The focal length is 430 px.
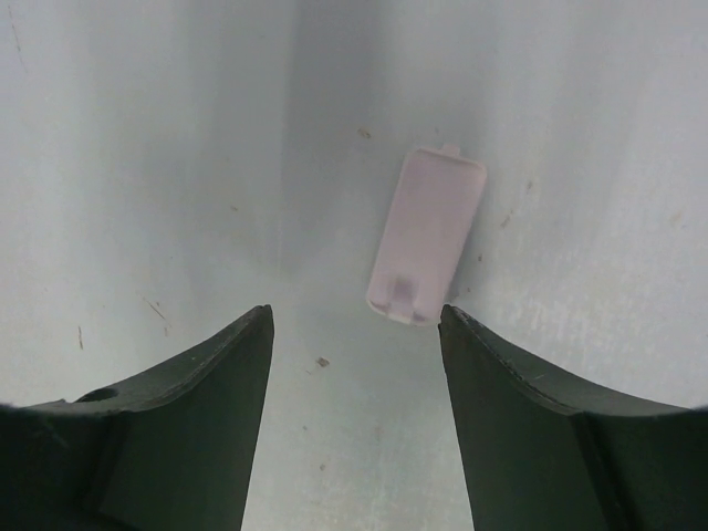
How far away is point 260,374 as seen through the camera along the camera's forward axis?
0.132 m

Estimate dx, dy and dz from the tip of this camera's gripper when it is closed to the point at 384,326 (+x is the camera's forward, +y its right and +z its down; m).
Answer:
(0.014, 0.011, 0.005)

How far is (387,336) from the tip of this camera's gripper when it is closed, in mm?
21

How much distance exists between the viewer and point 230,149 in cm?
15.8

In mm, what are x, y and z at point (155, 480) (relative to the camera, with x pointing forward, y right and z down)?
(67, -32, 33)

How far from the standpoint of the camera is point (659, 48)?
13.7 cm

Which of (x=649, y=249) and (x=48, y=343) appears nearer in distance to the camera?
(x=649, y=249)

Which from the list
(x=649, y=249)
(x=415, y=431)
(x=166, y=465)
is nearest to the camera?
(x=166, y=465)

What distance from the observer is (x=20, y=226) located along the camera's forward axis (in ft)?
0.576

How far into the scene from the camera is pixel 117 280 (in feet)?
0.573

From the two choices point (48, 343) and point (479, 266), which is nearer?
point (479, 266)

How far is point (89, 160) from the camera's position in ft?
0.544

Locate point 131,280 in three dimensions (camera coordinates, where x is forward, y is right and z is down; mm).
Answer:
(174, -92, 5)

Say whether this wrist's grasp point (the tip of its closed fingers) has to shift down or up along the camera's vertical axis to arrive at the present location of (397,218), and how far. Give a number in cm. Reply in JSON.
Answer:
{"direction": "up", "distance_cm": 3.5}

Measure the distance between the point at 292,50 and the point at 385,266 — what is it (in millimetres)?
82

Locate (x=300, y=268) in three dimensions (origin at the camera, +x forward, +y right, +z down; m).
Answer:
(0.163, -0.022, 0.000)

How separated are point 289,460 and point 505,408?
125 millimetres

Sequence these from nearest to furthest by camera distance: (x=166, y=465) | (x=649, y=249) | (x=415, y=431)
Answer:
(x=166, y=465) → (x=649, y=249) → (x=415, y=431)

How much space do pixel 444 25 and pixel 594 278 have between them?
102mm

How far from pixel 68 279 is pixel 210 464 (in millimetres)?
131

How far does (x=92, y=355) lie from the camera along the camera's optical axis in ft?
0.604

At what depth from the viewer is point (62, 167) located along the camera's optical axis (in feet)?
0.550

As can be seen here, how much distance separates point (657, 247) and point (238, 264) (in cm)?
15.2

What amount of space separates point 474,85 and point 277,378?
0.132 metres

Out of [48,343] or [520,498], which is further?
[48,343]

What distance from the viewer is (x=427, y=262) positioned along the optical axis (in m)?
0.158

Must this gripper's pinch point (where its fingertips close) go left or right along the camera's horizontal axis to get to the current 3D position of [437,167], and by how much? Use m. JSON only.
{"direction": "right", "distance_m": 0.029}
